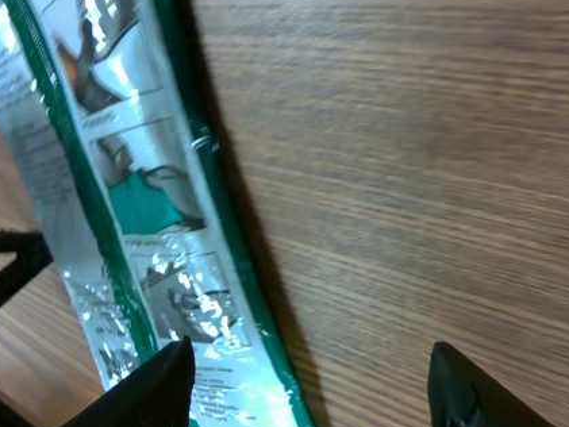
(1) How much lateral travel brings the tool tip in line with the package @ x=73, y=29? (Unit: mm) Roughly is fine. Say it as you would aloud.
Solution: left by eighty-three millimetres
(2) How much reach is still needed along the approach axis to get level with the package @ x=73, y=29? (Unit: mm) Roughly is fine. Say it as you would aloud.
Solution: ninety-one millimetres
